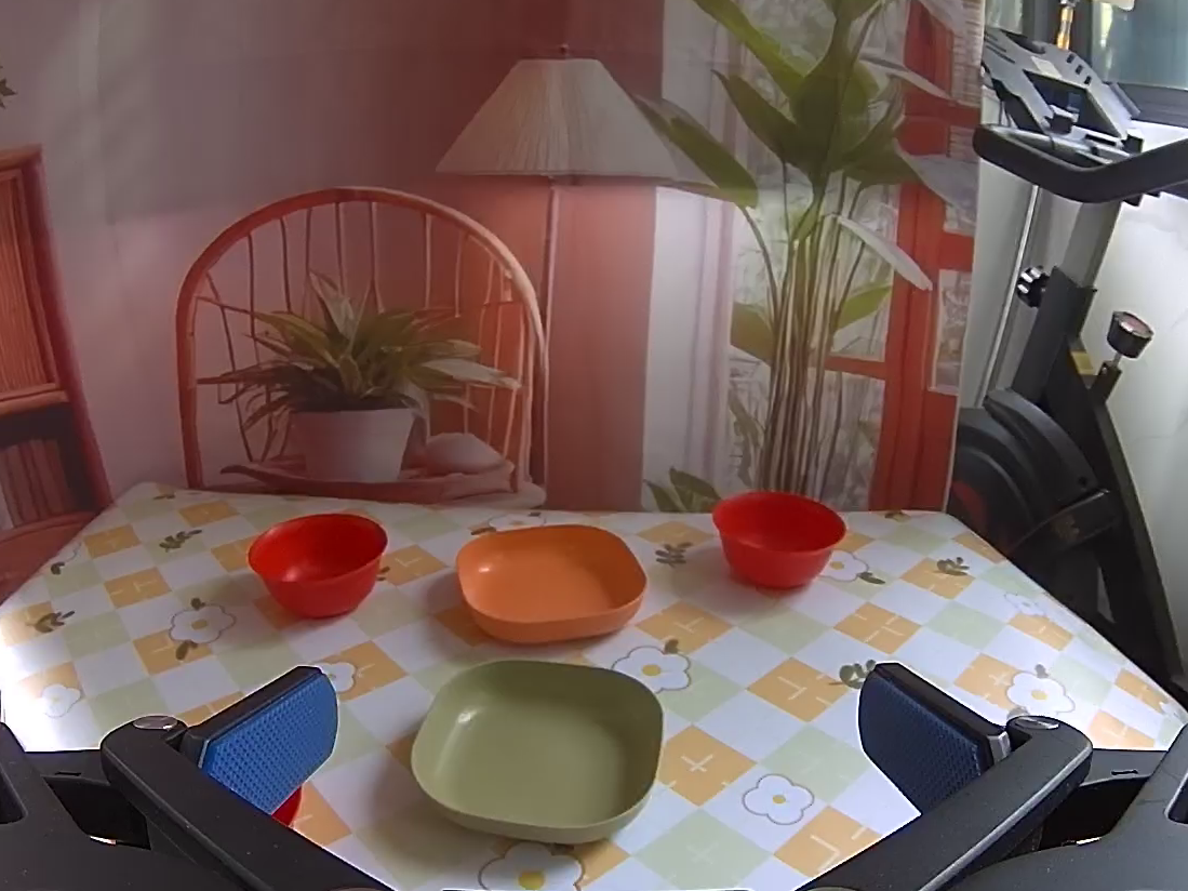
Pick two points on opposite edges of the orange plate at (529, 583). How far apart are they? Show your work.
Actual size: about 14.9 cm
Edge pixels: (463, 594), (643, 571)
Size in pixels = sqrt((643 - 463)^2 + (594 - 571)^2) = 181 px
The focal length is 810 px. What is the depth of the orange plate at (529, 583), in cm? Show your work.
Depth = focal length * actual size / size in pixels = 810 * 14.9 / 181 = 66.7 cm
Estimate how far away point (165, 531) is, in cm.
74.9
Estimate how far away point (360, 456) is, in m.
0.90
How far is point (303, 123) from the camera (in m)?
0.71
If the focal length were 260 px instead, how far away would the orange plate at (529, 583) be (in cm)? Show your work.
Depth = focal length * actual size / size in pixels = 260 * 14.9 / 181 = 21.4 cm
